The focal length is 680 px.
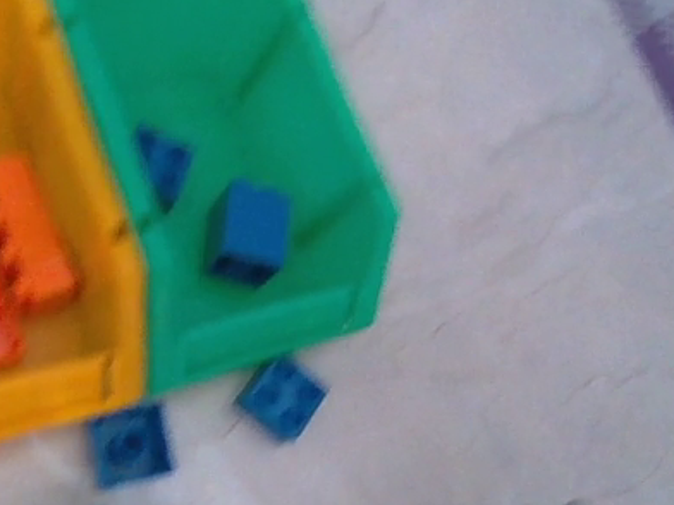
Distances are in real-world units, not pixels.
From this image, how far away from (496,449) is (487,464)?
0.45 inches

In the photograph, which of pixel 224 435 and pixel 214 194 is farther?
pixel 214 194

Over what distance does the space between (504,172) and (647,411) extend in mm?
180

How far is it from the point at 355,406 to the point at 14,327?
0.574ft

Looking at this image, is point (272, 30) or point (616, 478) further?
point (616, 478)

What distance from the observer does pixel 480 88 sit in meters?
0.490

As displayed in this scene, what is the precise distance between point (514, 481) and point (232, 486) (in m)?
0.168

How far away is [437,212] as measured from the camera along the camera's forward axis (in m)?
0.428

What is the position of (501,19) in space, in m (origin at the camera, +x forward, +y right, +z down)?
(0.529, 0.118, -0.169)

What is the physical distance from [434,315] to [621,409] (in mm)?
147

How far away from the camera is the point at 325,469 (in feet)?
1.083

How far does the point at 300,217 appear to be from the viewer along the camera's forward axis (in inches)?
13.88

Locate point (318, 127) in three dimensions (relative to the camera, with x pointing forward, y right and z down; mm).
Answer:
(326, -9, -58)

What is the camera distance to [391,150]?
1.406ft

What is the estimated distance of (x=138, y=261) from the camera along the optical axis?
0.239 m

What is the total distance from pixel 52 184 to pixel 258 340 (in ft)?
0.367

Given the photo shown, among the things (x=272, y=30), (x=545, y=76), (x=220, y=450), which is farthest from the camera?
(x=545, y=76)

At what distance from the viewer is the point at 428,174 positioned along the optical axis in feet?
1.433

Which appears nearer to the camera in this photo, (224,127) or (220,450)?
(220,450)

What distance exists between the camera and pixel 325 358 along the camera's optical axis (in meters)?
0.353

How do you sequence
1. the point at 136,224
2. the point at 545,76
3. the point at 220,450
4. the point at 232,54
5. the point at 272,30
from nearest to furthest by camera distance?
the point at 136,224 → the point at 220,450 → the point at 272,30 → the point at 232,54 → the point at 545,76

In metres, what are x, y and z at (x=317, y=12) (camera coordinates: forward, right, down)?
(0.441, -0.014, -0.150)

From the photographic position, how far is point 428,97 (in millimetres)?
462
